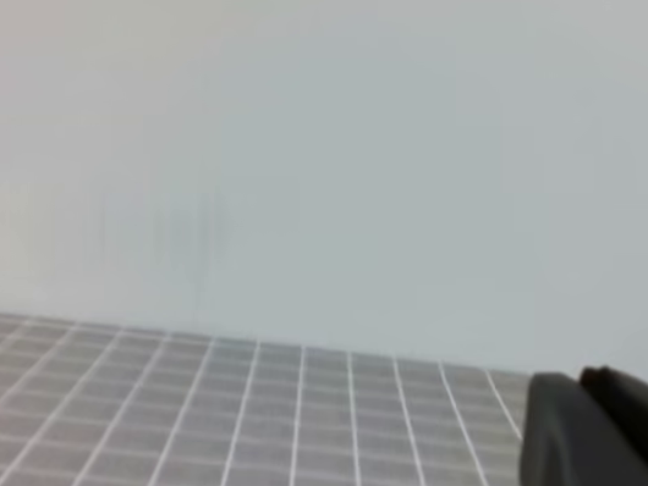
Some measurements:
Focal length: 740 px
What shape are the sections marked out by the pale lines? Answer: They are four-sided, like squares or rectangles seen at an angle.
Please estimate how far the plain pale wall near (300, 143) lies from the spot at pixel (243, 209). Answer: 7.4 cm.
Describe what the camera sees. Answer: A plain, pale surface like a wall fills the upper part of the view. Below it is a grey surface marked with a grid of lighter lines. Something dark and blurry, probably part of the gripper, shows in the bottom right corner.
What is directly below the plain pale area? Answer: A grey surface with a grid of lighter lines is directly below it.
